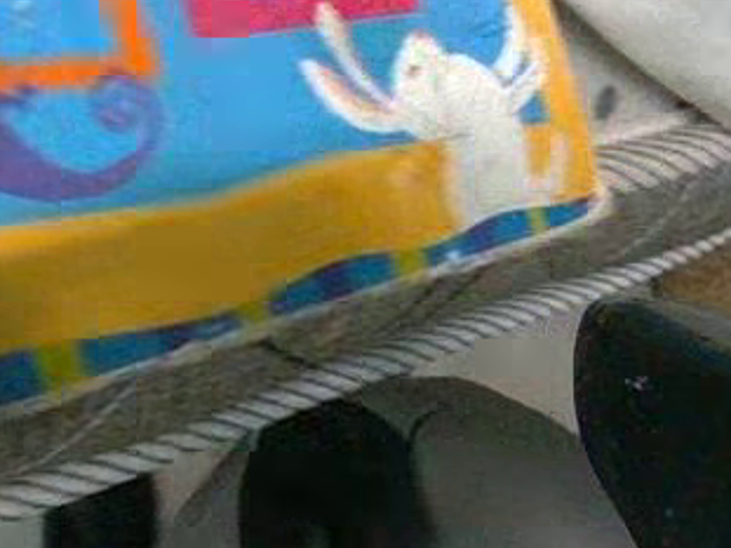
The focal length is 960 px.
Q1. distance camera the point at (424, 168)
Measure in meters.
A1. 0.140 meters or so.

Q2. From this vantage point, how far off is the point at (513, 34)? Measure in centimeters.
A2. Close to 15.4 centimeters.

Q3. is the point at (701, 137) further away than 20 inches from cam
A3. No

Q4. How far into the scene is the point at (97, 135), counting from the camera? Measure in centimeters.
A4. Looks like 11.1 centimeters.

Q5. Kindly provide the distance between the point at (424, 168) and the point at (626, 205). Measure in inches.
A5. Around 2.0 inches.

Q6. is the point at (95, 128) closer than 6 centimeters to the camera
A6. No

